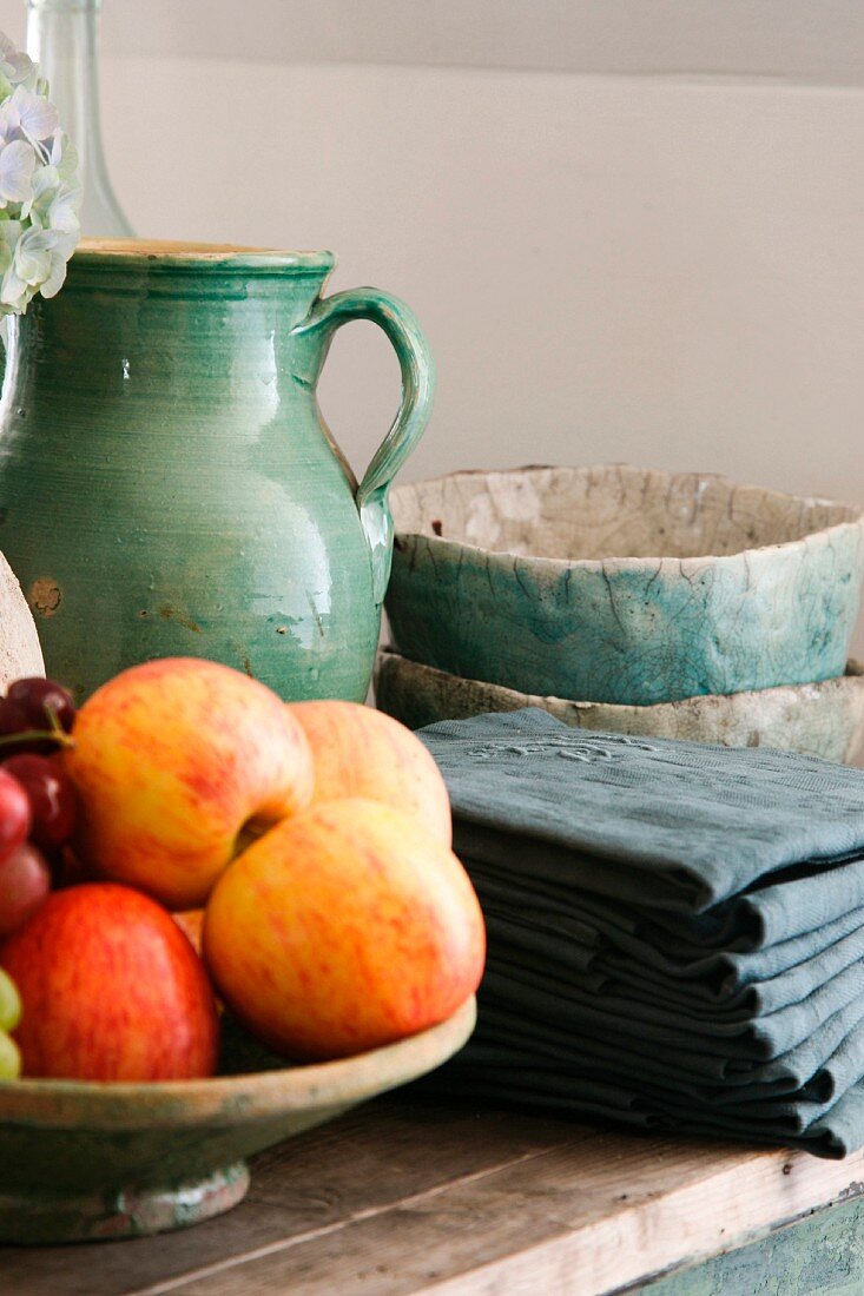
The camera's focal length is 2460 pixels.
Looking at the red and yellow apple at (344, 932) and the pitcher handle at (404, 415), the one further back is the pitcher handle.
A ruler laid along the pitcher handle at (404, 415) would read about 122 mm.
The physical width of the red and yellow apple at (344, 932) comes out to 73 mm.
